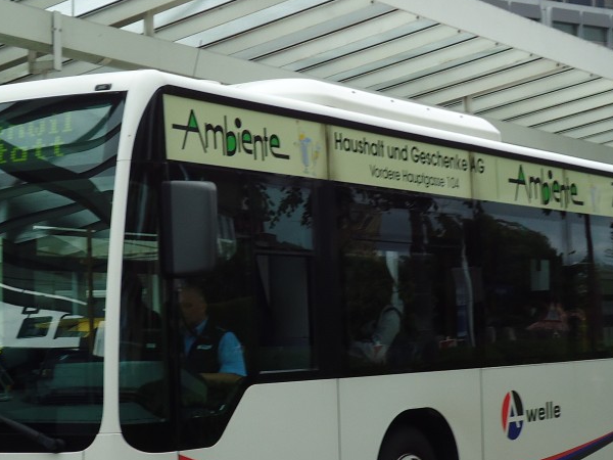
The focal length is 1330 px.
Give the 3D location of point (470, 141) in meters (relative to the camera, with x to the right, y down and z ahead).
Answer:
(1.15, -0.62, 9.42)

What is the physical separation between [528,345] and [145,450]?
162 inches

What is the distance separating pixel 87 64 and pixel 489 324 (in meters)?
6.76

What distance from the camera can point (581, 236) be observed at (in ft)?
35.0

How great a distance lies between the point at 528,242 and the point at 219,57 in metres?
4.29

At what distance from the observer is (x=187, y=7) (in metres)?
13.4

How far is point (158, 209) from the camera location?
6.52 m

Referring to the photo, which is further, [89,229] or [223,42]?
[223,42]

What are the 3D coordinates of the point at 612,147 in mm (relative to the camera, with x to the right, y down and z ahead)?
(4542, -1216, 19948)

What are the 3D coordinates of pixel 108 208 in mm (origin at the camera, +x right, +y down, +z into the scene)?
(-953, -105, 6432)

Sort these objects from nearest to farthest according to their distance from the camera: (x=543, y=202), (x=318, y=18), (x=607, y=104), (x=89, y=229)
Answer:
(x=89, y=229) → (x=543, y=202) → (x=318, y=18) → (x=607, y=104)

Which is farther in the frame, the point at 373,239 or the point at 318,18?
the point at 318,18

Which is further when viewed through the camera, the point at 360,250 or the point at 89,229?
the point at 360,250

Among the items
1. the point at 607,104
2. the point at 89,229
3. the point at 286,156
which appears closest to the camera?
the point at 89,229

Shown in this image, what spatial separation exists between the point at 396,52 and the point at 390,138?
258 inches

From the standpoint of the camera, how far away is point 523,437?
9.46 m

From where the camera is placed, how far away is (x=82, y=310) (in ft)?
20.9

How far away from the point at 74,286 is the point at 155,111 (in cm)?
96

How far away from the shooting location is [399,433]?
823 cm

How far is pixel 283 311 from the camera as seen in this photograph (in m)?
7.31

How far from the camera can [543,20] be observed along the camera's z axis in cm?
4265

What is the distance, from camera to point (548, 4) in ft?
143

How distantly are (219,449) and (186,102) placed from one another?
1781mm
